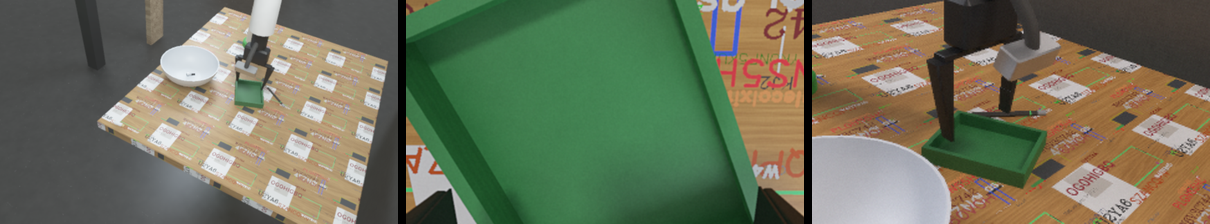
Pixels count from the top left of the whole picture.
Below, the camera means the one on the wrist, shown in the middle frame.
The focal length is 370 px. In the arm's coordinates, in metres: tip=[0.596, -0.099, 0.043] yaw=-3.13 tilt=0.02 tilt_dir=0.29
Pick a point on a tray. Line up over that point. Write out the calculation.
Tray: pixel (585, 119)
Spot straight below the gripper: (614, 160)
Offset right in the image ≈ -0.010 m
Offset up in the image ≈ 0.015 m
Image right, in the arm's axes = (cos(yaw), sin(yaw)) = (cos(-3.13), sin(-3.13)) = (-1.000, -0.012)
Image up, in the arm's axes = (-sin(yaw), cos(yaw)) = (0.012, -1.000)
Move = offset right × image right + offset up × image up = -0.010 × (-1.000, -0.012) + 0.015 × (0.012, -1.000) = (0.010, -0.015) m
New position = tip + move = (0.596, -0.099) + (0.010, -0.015) = (0.606, -0.114) m
Distance to move = √(0.010² + (-0.015)²) = 0.018 m
Lined up before the move (within 0.02 m)? 0.018 < 0.02, so yes
